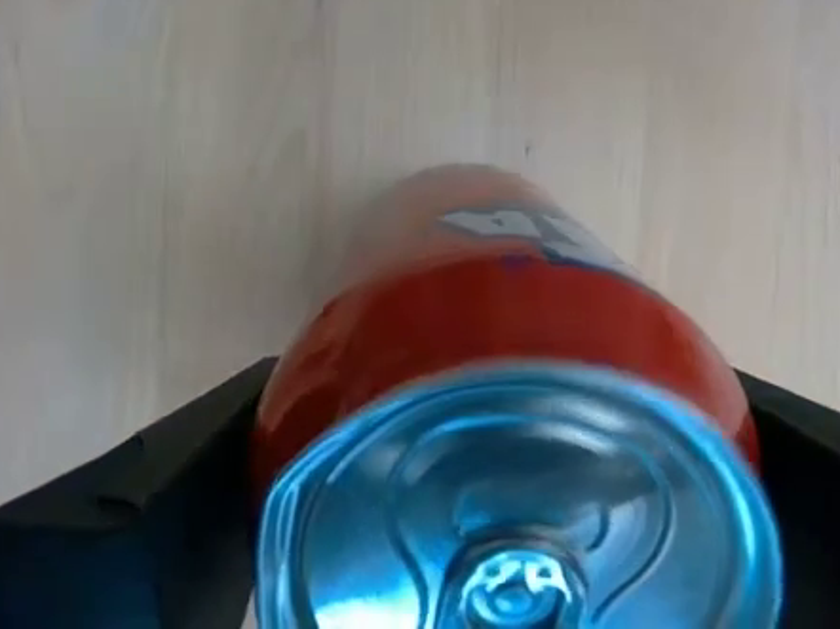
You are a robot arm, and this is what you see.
Question: Give the depth of the red soda can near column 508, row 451 relative to the camera. Use a full sentence.
Answer: The z-distance from the camera to the red soda can is 0.06 m.

